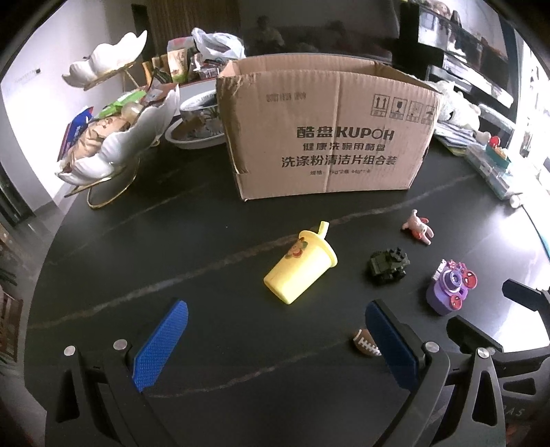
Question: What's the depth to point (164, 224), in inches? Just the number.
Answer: 9.8

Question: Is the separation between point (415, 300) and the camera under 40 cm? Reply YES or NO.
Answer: YES.

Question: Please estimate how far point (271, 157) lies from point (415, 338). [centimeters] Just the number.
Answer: 19.3

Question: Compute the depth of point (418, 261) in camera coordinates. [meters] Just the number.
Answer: 0.192

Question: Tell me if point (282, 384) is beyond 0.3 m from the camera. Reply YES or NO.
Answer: NO.

